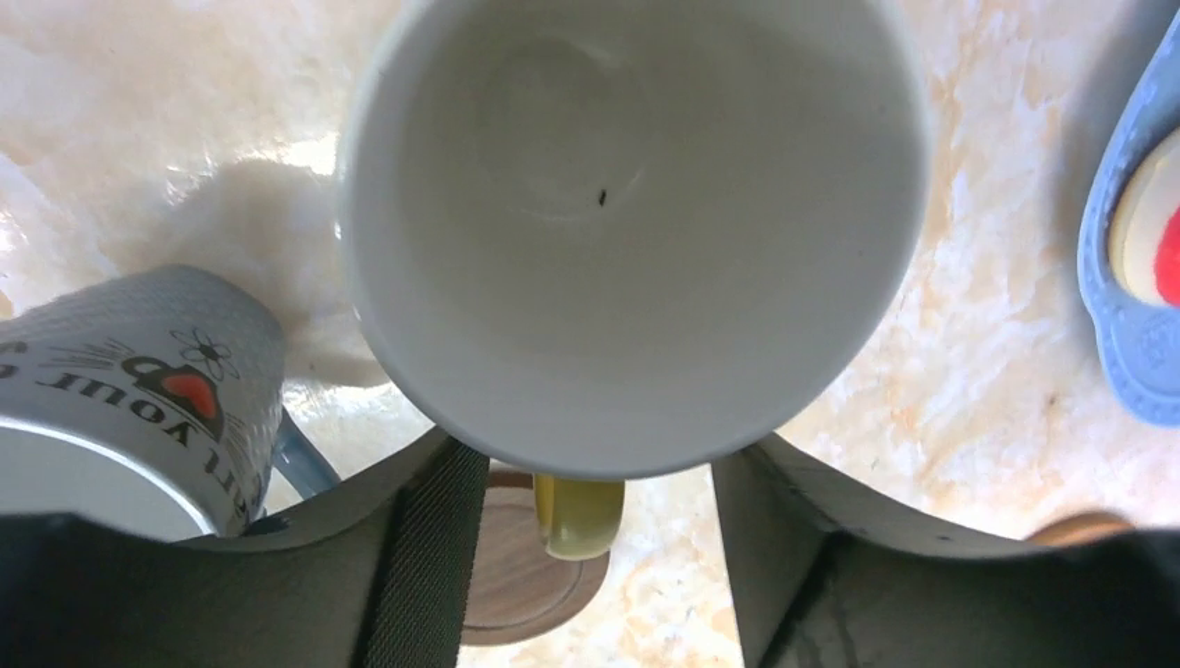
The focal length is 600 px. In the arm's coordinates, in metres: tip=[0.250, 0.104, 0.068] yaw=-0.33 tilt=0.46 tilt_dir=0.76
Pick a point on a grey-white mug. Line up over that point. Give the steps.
Grey-white mug: at (127, 404)
Where the gripper would land: (562, 319)
Gap right in the image: about -0.088 m
Gap up in the image: about 0.027 m (measured in the arm's xy plane; from this camera angle, the point appears below the landing spot)
Image right, in the arm's axes = (cos(yaw), sin(yaw)) = (cos(-0.33), sin(-0.33)) = (0.946, -0.324)
Image up, in the arm's axes = (-sin(yaw), cos(yaw)) = (0.324, 0.946)
Move = gap right * image right + gap up * image up = -0.088 * (0.946, -0.324) + 0.027 * (0.324, 0.946) = (-0.074, 0.054) m
New position = tip + move = (0.250, 0.104) + (-0.074, 0.054) = (0.176, 0.158) m
Length of the move = sqrt((-0.074)^2 + 0.054^2) = 0.092 m
Lined up already (within 0.02 m)? 0.092 >= 0.02, so no
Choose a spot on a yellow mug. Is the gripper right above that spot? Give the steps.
Yellow mug: at (632, 209)
Where the gripper would land: (562, 319)
Gap right in the image: about 0.012 m
Gap up in the image: about 0.046 m
Image right, in the arm's axes = (cos(yaw), sin(yaw)) = (cos(-0.33), sin(-0.33)) = (0.946, -0.324)
Image up, in the arm's axes = (-sin(yaw), cos(yaw)) = (0.324, 0.946)
Move = gap right * image right + gap up * image up = 0.012 * (0.946, -0.324) + 0.046 * (0.324, 0.946) = (0.026, 0.040) m
New position = tip + move = (0.250, 0.104) + (0.026, 0.040) = (0.276, 0.144) m
Length of the move = sqrt(0.026^2 + 0.040^2) = 0.048 m
Lined up (within 0.02 m)? 0.048 >= 0.02, so no
